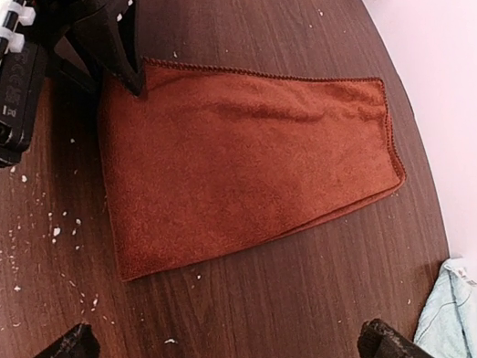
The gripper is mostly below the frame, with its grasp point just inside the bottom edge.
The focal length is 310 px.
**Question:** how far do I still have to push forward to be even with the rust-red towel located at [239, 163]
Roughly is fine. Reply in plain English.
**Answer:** The along-axis distance from the fingertips to the rust-red towel located at [239, 163] works out to 16 cm.

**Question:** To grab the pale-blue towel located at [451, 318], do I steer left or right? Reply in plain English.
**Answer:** To reach the pale-blue towel located at [451, 318], the hand has to go right.

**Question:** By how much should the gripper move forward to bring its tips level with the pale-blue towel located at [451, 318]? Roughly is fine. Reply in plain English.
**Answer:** The pale-blue towel located at [451, 318] lies ahead of the gripper tips, along the gripper axis, by 16 cm.

